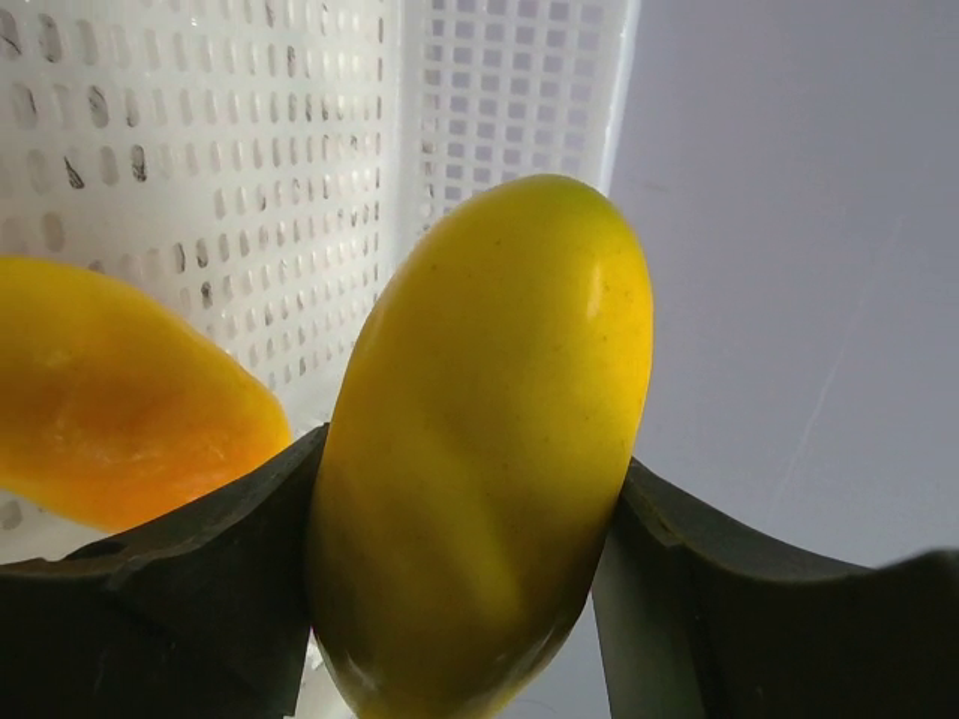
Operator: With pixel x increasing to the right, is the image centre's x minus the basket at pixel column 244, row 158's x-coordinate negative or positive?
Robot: Positive
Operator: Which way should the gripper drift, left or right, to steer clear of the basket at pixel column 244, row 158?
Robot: Right
